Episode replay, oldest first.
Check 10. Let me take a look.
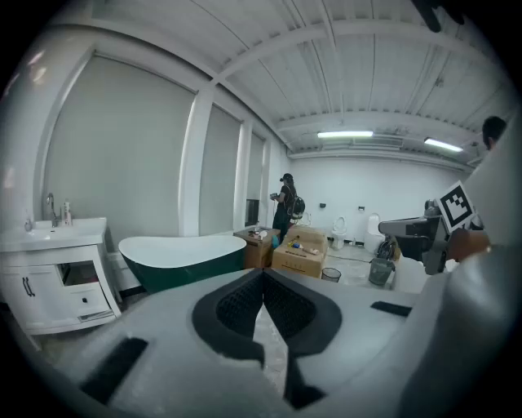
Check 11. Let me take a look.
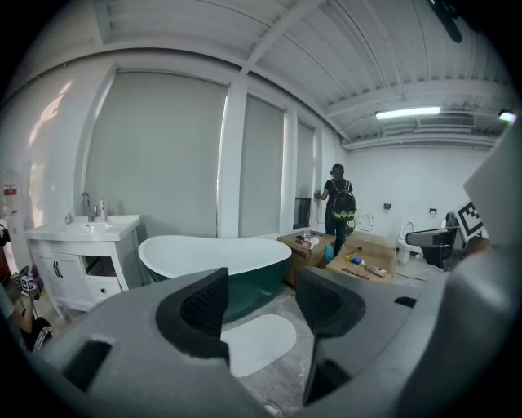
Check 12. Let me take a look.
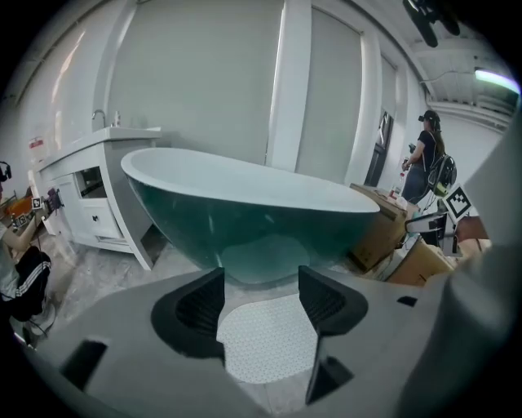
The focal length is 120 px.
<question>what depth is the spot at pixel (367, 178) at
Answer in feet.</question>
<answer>4.9 feet</answer>
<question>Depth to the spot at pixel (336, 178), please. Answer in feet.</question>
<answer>4.3 feet</answer>
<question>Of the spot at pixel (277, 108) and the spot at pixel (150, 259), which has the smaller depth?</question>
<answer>The spot at pixel (150, 259)</answer>
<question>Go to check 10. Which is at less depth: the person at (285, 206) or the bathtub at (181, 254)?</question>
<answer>The bathtub</answer>
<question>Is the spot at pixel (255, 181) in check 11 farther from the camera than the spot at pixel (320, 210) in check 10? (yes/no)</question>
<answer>No</answer>
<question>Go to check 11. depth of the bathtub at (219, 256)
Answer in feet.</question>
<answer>4.0 feet</answer>
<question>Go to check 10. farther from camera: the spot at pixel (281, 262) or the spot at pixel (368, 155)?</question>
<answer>The spot at pixel (368, 155)</answer>
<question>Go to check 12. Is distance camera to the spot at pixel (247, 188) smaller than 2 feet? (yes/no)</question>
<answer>No</answer>
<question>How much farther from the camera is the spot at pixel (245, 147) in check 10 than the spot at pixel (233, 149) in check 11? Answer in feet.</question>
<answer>2.6 feet</answer>
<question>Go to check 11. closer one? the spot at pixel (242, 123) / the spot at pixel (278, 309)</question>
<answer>The spot at pixel (278, 309)</answer>
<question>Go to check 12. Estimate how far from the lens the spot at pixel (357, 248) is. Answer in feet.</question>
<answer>2.6 feet</answer>
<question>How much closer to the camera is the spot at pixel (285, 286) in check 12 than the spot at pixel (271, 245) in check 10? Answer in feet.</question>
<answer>3.5 feet</answer>
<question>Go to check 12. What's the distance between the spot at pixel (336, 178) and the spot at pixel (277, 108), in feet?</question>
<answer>3.3 feet</answer>
